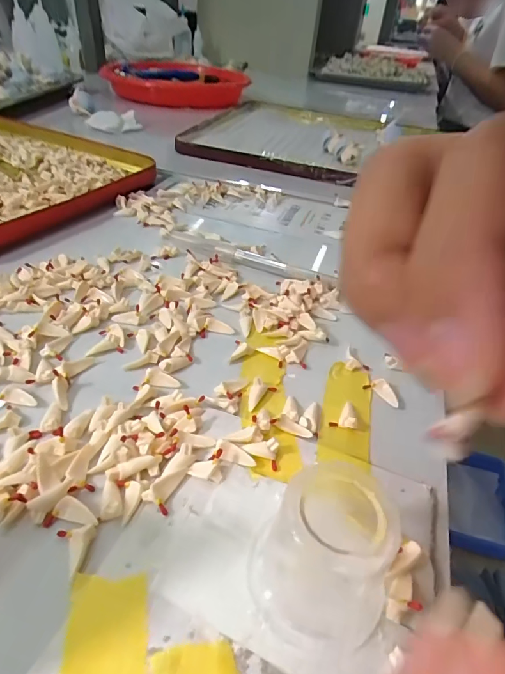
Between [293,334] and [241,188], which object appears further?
[241,188]

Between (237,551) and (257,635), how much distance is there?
0.02 meters

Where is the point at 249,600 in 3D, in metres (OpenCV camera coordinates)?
(-0.001, 0.071, 0.111)

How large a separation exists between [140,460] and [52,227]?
7.77 inches

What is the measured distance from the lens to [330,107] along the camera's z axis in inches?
38.90

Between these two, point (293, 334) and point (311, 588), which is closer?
point (311, 588)

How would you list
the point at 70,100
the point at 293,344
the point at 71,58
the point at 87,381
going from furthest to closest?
the point at 71,58 > the point at 70,100 > the point at 293,344 > the point at 87,381

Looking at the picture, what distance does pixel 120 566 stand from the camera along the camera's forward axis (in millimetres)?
119

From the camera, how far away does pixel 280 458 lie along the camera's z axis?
0.15 metres

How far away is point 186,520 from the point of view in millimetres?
129

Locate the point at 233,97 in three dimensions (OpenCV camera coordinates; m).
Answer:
(-0.028, -0.345, 0.598)

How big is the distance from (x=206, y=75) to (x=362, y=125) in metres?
0.29

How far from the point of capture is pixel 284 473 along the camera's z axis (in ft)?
0.48

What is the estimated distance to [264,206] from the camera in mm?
333

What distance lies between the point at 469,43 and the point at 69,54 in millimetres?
1056

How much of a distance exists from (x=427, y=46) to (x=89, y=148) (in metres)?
1.26

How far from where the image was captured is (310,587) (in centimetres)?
11.4

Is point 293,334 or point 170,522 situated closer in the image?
point 170,522

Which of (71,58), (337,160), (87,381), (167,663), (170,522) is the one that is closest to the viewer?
(167,663)

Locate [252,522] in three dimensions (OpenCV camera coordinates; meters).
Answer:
(0.000, 0.057, 0.128)

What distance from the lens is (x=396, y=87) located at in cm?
86.8

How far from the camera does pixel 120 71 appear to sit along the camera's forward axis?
1.932ft

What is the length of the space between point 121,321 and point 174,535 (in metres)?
0.11
